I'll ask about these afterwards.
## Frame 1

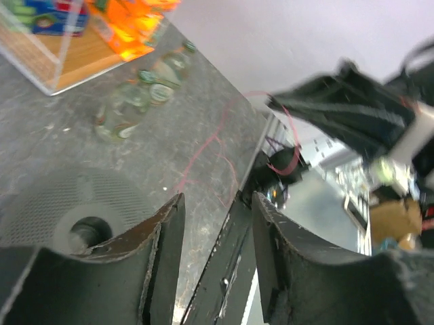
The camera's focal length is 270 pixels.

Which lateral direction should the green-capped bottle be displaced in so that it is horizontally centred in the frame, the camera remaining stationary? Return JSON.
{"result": "right"}
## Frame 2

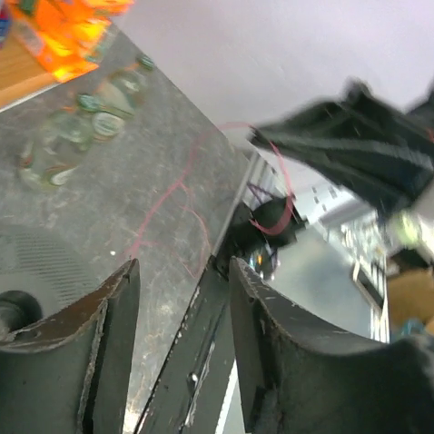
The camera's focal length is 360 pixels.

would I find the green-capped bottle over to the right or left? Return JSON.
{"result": "left"}
